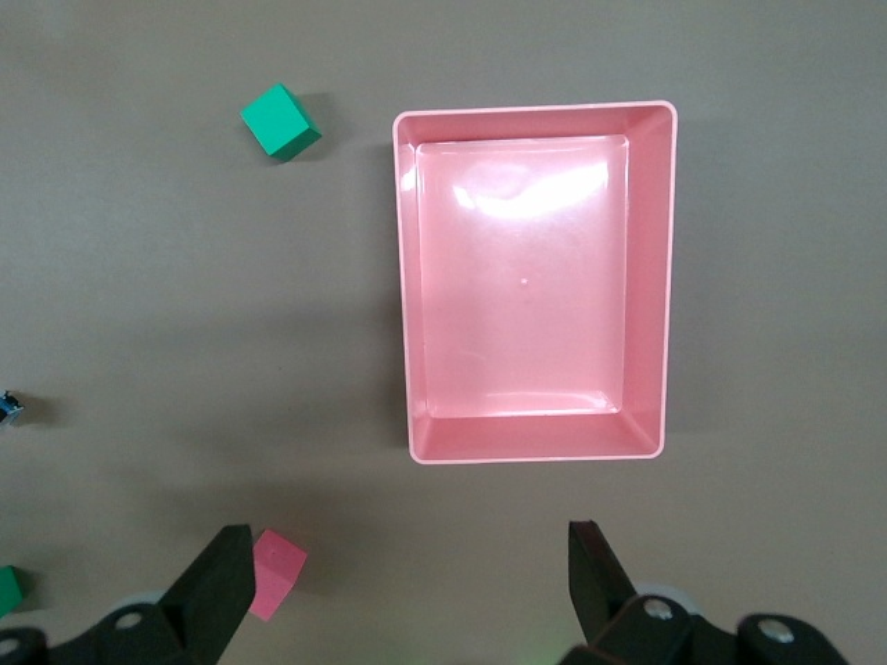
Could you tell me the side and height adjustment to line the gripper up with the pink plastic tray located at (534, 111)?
About 9.0 cm to the right and 21.7 cm up.

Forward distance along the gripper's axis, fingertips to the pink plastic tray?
Approx. 32.4 cm.

